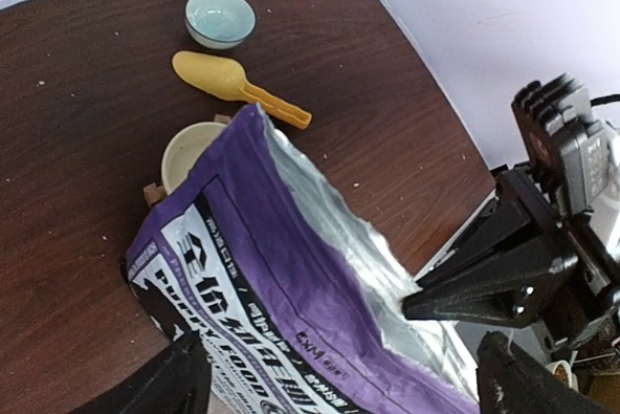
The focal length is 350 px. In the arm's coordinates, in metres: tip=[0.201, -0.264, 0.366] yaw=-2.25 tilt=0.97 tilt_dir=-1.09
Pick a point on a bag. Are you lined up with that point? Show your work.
Bag: at (255, 257)
Where the gripper would land if it went straight down: (242, 337)
Error right in the picture ~ -0.010 m, ignoring height (the point only appears right of the landing spot because of the viewpoint)
Error up in the picture ~ 0.039 m
Picture right, in the arm's axes = (cos(yaw), sin(yaw)) = (cos(-2.25), sin(-2.25)) = (-0.628, -0.778)
Picture up, in the arm's axes = (-sin(yaw), cos(yaw)) = (0.778, -0.628)
Move = error right * picture right + error up * picture up = -0.010 * (-0.628, -0.778) + 0.039 * (0.778, -0.628) = (0.037, -0.017) m
Goal = tip + move = (0.201, -0.264) + (0.037, -0.017) = (0.238, -0.281) m
Distance to move = sqrt(0.037**2 + (-0.017)**2) = 0.041 m
Lined up (within 0.02 m)? 0.041 >= 0.02, so no
